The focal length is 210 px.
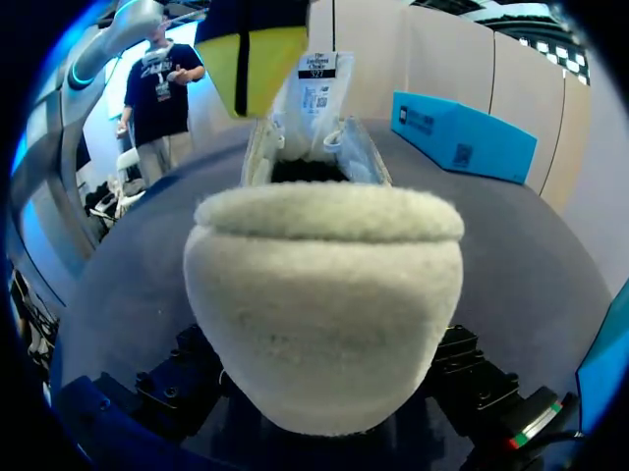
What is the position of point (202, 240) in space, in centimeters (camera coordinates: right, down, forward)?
(-2.8, 0.0, 4.0)

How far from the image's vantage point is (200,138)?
160.0cm

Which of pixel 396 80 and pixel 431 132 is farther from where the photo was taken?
pixel 396 80

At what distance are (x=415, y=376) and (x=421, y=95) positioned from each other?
543mm

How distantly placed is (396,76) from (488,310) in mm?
1840

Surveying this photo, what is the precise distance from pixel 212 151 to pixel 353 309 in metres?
0.601

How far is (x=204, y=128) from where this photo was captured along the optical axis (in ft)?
5.076

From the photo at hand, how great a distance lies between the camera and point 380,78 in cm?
123.2

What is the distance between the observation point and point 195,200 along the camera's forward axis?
0.267 meters

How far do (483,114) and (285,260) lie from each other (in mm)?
447

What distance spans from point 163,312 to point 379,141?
541mm

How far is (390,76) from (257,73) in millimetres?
1814

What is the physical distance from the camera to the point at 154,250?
18.5cm

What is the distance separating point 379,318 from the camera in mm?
41

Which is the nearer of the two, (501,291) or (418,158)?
(501,291)

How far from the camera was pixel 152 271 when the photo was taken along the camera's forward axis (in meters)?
0.162

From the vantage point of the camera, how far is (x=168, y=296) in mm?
142

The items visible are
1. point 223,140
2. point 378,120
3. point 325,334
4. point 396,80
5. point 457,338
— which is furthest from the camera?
point 396,80

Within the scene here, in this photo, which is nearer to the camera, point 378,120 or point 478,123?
point 478,123

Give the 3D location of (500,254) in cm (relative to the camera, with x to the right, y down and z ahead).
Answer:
(19.9, 1.5, 17.8)

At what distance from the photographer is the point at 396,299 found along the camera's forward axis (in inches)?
1.58

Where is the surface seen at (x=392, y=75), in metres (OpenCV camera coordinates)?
(0.521, -1.352, 1.217)

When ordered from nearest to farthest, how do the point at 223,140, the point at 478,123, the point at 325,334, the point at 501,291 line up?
1. the point at 325,334
2. the point at 501,291
3. the point at 478,123
4. the point at 223,140
